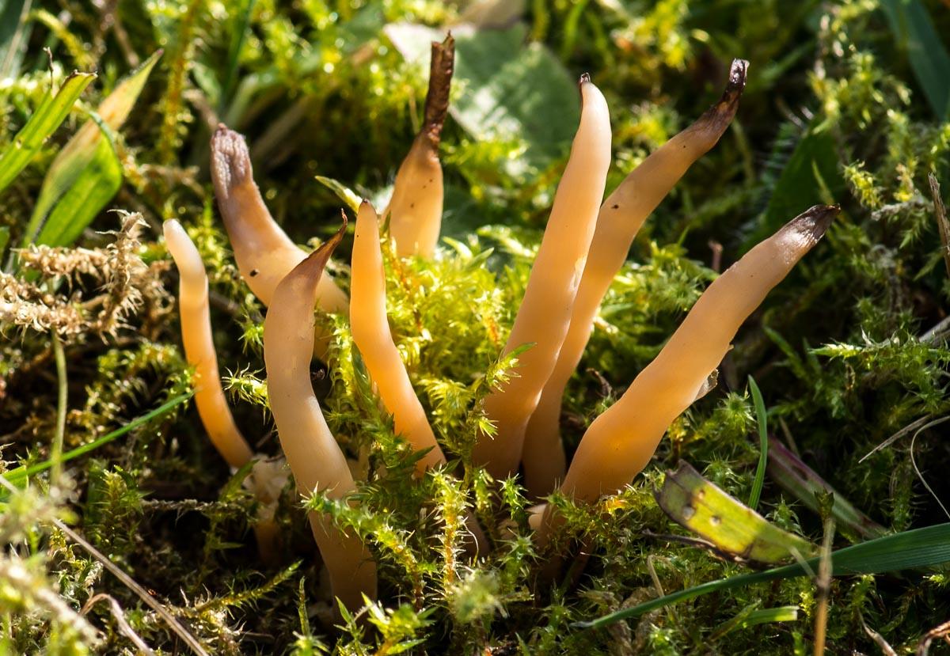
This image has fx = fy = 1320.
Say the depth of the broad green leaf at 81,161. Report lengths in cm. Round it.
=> About 16 cm
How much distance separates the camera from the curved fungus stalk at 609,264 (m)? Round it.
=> About 0.14 m
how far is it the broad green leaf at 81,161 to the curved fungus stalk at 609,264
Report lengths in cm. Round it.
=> About 7 cm
